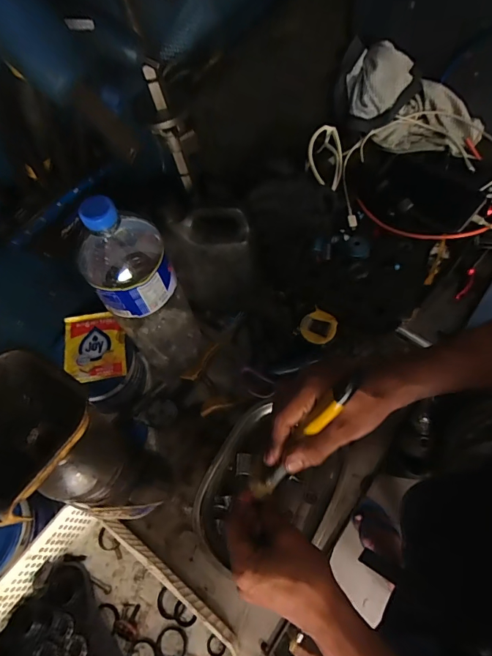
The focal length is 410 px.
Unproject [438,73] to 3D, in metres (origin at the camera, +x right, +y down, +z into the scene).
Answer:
(0.308, -0.408, 0.655)

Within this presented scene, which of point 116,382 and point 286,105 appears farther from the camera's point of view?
point 286,105

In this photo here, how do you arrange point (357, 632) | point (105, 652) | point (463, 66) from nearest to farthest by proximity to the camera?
point (357, 632) → point (105, 652) → point (463, 66)

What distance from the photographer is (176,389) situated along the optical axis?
597 millimetres

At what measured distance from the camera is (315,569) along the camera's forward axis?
36.8 centimetres

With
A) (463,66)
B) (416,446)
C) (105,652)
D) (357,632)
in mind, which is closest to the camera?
(357,632)

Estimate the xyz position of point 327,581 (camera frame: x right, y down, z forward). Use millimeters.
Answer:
(73, 226, 364)

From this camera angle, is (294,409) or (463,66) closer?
(294,409)

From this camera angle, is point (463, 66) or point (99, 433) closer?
point (99, 433)

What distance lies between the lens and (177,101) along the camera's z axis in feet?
1.455

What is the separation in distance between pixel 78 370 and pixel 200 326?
0.189m

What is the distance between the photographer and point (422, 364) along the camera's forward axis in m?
0.399

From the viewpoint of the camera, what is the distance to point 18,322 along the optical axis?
19.03 inches

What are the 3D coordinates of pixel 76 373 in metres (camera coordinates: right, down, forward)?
(-0.212, 0.057, 0.512)

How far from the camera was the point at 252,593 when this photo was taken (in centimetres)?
36.9

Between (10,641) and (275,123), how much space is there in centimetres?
71.8

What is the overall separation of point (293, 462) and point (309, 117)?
0.514 m

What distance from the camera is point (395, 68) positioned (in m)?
0.616

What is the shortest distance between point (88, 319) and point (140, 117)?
0.258 m

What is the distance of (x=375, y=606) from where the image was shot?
1139mm

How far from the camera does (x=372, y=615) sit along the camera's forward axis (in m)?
1.117

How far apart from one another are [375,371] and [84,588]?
420mm

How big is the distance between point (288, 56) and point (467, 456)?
885 millimetres
